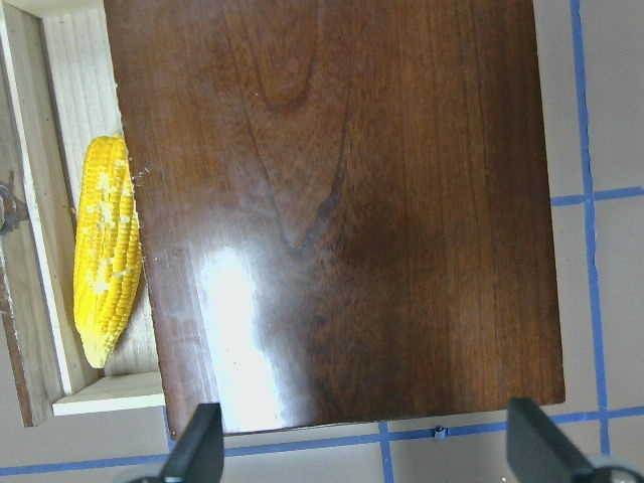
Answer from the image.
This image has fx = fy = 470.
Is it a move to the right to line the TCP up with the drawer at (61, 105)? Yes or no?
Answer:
No
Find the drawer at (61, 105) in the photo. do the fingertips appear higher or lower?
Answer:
The fingertips are lower in the photo.
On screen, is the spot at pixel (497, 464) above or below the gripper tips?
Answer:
The spot at pixel (497, 464) appears below the gripper tips in the camera image.
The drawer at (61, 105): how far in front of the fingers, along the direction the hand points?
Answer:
It's 240 mm.
